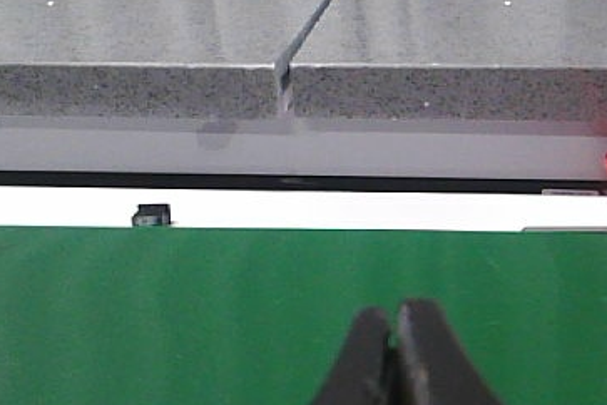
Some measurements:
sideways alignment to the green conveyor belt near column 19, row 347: 144 mm to the left.
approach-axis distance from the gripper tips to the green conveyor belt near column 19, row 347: 169 mm.
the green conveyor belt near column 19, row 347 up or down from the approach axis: Down.
